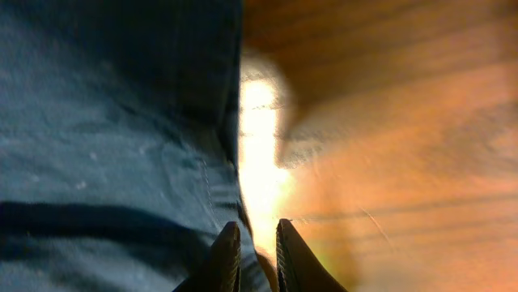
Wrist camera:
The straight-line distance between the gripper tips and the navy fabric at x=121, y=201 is 63 mm.
